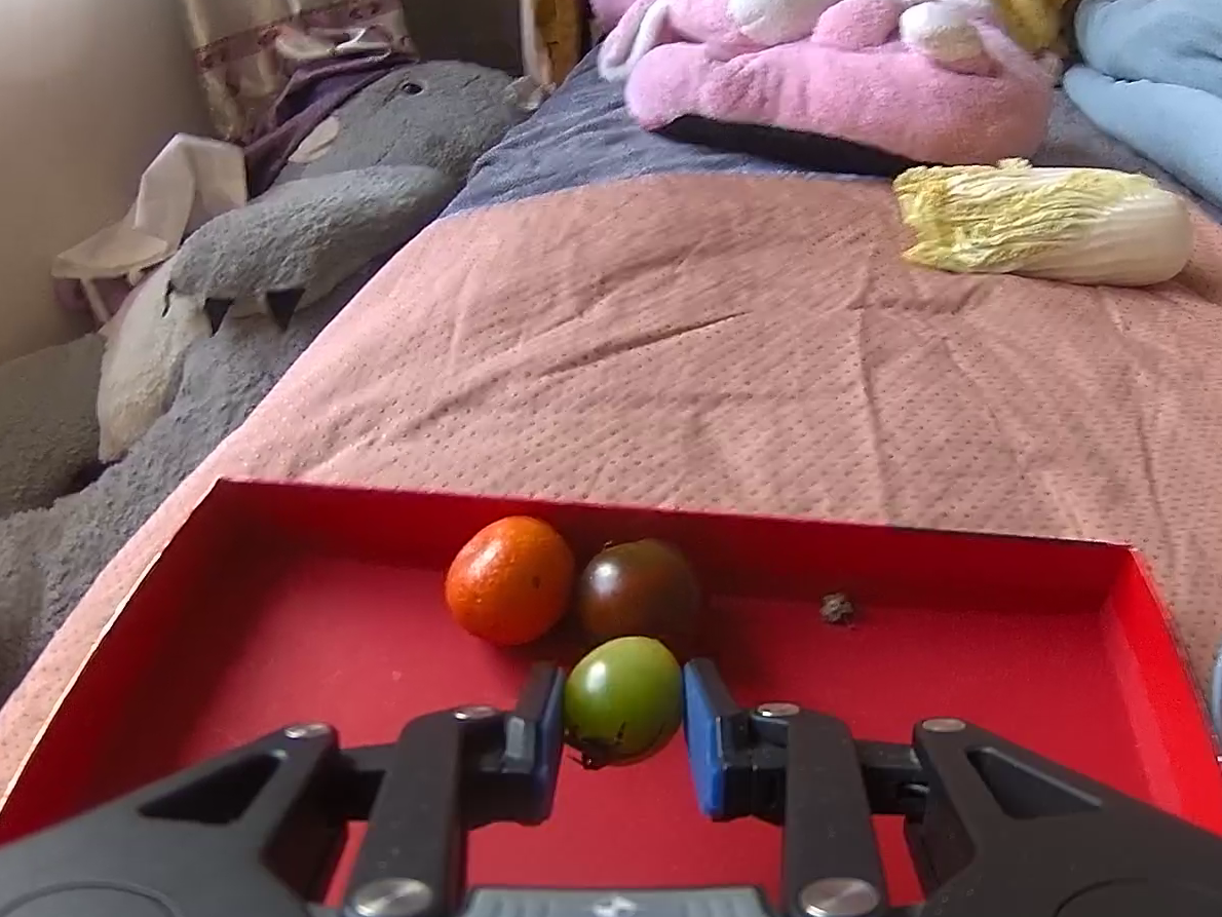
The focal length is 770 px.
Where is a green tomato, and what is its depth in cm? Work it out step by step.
Location: (622, 701)
Edge pixels: (623, 637), (623, 764)
Size in the image = 764 − 637 = 127 px
Physical size ≈ 2.4 cm
Distance from the camera = focal length × physical size ÷ size in the image = 770 × 2.4 ÷ 127 = 14.6 cm
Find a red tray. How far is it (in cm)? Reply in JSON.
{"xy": [966, 674], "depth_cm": 22.2}
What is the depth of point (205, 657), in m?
0.228
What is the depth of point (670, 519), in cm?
23.7
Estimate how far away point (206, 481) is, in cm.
31.1
